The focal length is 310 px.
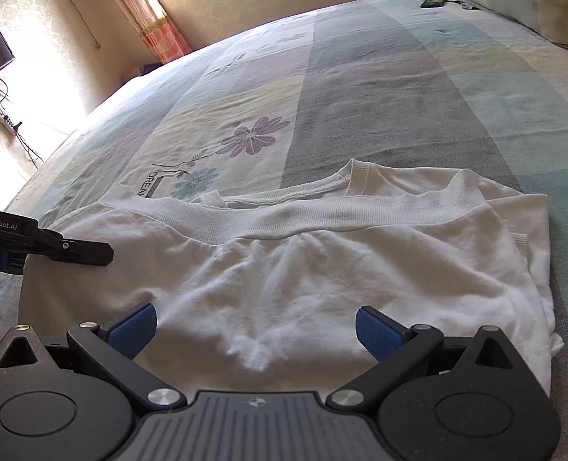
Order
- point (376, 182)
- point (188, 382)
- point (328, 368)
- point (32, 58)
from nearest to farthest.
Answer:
1. point (328, 368)
2. point (188, 382)
3. point (376, 182)
4. point (32, 58)

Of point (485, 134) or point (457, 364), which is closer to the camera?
point (457, 364)

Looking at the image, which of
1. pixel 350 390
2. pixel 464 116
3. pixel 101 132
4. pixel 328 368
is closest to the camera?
pixel 350 390

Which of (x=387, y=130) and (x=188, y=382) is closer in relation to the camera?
(x=188, y=382)

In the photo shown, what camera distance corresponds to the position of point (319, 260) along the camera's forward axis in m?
0.230

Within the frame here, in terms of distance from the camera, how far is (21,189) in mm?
939

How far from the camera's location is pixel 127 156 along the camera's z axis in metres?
0.584

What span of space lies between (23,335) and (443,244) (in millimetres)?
230

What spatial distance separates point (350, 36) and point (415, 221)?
0.628 m

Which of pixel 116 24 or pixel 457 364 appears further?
pixel 116 24

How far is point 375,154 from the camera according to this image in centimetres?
31.2

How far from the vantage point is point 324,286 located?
8.52 inches

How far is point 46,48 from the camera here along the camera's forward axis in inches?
58.36

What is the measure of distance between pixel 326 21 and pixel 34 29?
213.2cm

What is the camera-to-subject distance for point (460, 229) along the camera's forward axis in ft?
0.653

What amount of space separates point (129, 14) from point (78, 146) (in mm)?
1938

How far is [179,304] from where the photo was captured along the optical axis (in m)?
0.236

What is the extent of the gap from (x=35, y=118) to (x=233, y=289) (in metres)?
2.151

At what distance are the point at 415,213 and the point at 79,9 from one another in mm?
2975

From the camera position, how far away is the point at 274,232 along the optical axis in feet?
0.861

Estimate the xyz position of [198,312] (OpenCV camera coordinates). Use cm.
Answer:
(-6.6, 6.3, 22.9)

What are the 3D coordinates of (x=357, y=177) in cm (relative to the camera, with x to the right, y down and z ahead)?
(6.9, -5.0, 28.3)

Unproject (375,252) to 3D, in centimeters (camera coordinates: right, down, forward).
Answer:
(6.6, 1.6, 21.6)
